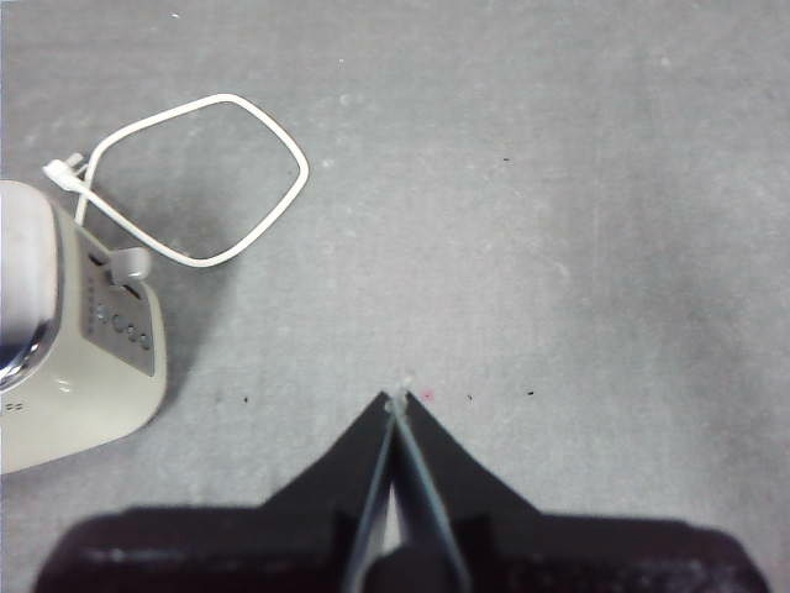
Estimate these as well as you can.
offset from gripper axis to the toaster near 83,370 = 21.2 cm left, 10.8 cm down
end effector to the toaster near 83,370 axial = 21.2 cm
